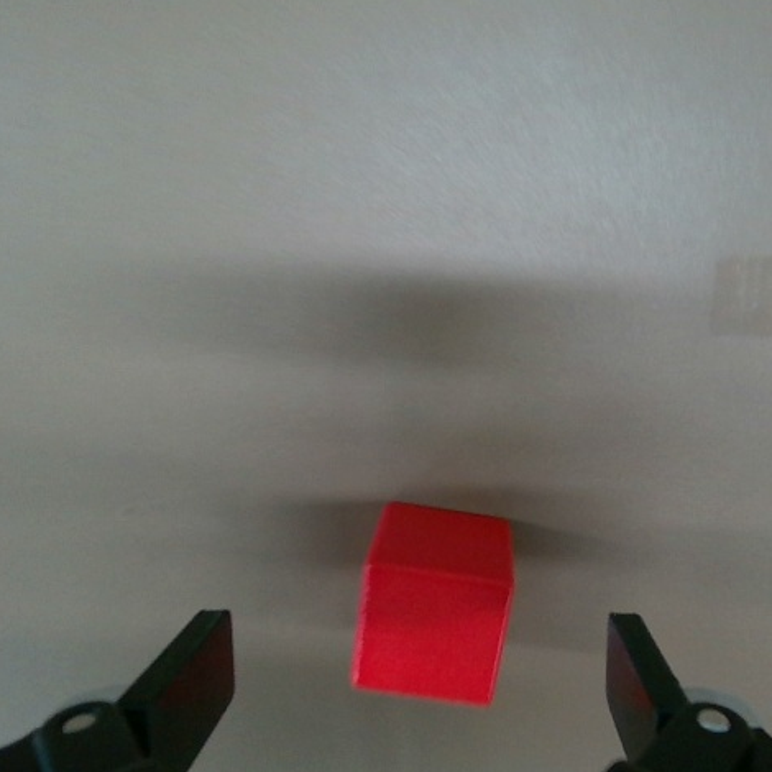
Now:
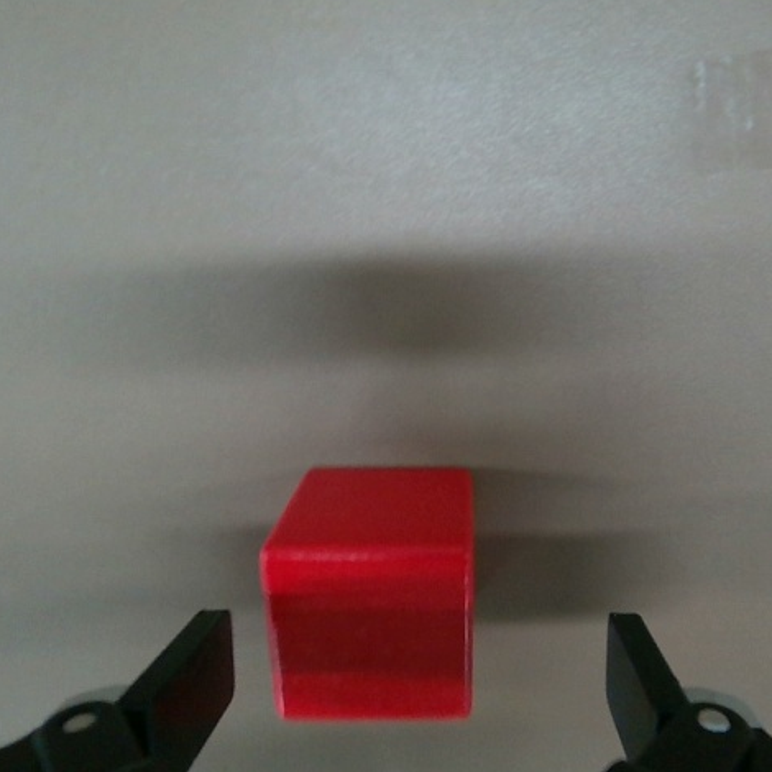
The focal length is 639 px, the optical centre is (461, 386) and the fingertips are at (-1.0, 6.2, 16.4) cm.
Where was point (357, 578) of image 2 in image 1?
[426, 593]
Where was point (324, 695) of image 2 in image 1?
[389, 674]
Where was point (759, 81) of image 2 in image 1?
[766, 278]
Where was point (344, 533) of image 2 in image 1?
[420, 557]
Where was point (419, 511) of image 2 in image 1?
[477, 544]
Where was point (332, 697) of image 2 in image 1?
[395, 676]
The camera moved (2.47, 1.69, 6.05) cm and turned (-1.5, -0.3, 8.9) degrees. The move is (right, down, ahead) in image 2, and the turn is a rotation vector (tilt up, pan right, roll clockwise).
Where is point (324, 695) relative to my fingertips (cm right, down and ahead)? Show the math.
In image 1: (389, 674)
Lens distortion: small
Without the rotation = (389, 674) rotated by (1.5, 0.3, -8.9) degrees = (437, 661)
Parallax in x = 437 - 324 = 113 px
Pixels from centre = 437 - 461 = -24 px
Depth = (focal length * move right - pixels from centre * move ahead) / parallax = (639 * 2.47 - (-24) * 6.05) / 113 = (1578.33 - (-145.2)) / 113 = 1723.53 / 113 = 15.3 cm
Right of the camera = (x - centre x) * depth / focal length = (324 - 461) * 15.3 / 639 = -3.3 cm
Down from the camera = (y - centre y) * depth / focal length = (695 - 386) * 15.3 / 639 = 7.4 cm
From the fingertips = (right, down, depth) - fingertips = (-3.3, 7.4, 15.3) - (-1.0, 6.2, 16.4) = (-2.3, 1.2, -1.1) cm
Between the fingers? maybe
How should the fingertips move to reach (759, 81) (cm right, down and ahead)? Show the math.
In image 1: (766, 278)
Lens distortion: small
Without the rotation = (766, 278) rotated by (1.5, 0.3, -8.9) degrees = (750, 214)
Parallax in y = 214 - 81 = 133 px
Pixels from centre = 214 - 386 = -172 px
Depth = (focal length * move down - pixels from centre * move ahead) / parallax = (639 * 1.69 - (-172) * 6.05) / 133 = (1079.91 - (-1040.6)) / 133 = 2120.51 / 133 = 15.9 cm
Right of the camera = (x - centre x) * depth / focal length = (759 - 461) * 15.9 / 639 = 7.4 cm
Down from the camera = (y - centre y) * depth / focal length = (81 - 386) * 15.9 / 639 = -7.6 cm
From the fingertips = (right, down, depth) - fingertips = (7.4, -7.6, 15.9) - (-1.0, 6.2, 16.4) = (8.4, -13.8, -0.5) cm
Between the fingers? no
